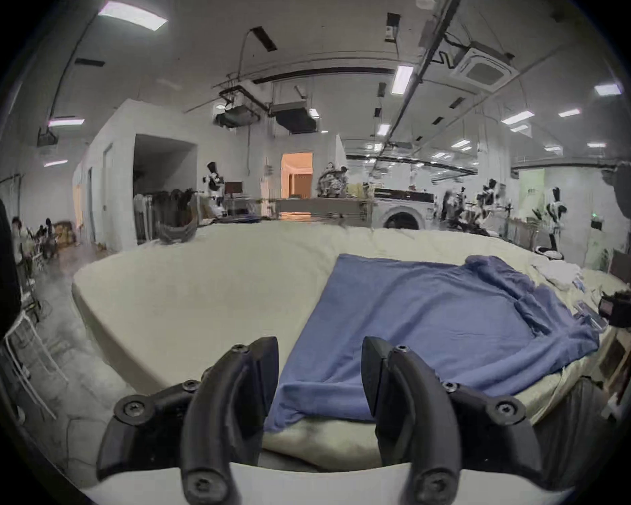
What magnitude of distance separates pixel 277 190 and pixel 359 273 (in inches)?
265.41

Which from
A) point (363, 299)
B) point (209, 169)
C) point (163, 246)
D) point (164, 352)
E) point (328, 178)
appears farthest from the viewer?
point (209, 169)

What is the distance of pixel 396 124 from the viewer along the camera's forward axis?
566.8cm

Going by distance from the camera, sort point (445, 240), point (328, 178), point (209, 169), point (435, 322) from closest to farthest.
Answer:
point (435, 322) < point (445, 240) < point (328, 178) < point (209, 169)

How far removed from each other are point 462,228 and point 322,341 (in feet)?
23.10

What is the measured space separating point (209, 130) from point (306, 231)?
564.9 centimetres

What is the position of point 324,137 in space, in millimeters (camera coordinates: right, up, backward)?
(311, 3973, -5858)

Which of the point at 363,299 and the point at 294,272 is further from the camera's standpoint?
the point at 294,272

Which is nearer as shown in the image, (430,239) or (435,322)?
(435,322)

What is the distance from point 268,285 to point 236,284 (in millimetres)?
67

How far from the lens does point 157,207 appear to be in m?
3.39

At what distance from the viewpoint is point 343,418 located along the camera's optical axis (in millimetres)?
130

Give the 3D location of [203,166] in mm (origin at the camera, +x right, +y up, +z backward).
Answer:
(-3052, 2345, -4330)

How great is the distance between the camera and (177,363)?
16.6 centimetres

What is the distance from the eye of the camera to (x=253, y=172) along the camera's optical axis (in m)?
5.89

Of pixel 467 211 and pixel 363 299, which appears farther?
pixel 467 211

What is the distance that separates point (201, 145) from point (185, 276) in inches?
218.15

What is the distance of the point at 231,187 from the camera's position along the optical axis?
515.9 cm

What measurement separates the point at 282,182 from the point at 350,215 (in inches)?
223.81

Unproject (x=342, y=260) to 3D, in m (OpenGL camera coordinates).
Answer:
(0.073, -0.022, -0.510)

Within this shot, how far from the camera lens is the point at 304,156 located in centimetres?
620.1

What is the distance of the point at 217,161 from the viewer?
479.0cm

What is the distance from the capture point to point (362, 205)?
1491 millimetres
